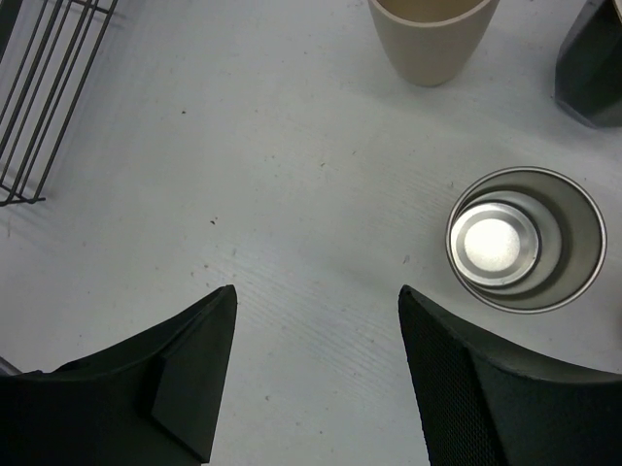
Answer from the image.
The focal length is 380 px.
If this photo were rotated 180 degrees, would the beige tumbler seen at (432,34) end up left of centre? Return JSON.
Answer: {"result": "yes"}
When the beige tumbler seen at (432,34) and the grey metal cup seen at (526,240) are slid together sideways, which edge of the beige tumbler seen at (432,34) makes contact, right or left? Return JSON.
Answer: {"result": "right"}
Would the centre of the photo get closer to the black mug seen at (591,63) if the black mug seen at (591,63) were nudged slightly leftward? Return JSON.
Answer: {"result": "yes"}
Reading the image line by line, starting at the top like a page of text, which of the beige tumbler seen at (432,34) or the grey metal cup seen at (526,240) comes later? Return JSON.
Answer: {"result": "the grey metal cup"}
